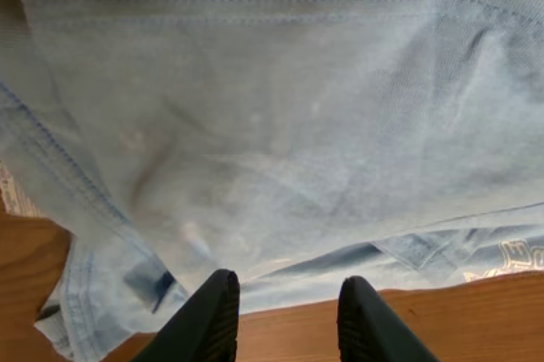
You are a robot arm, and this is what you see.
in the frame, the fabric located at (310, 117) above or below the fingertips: above
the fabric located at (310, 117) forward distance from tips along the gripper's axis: 8 cm
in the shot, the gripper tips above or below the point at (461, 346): above
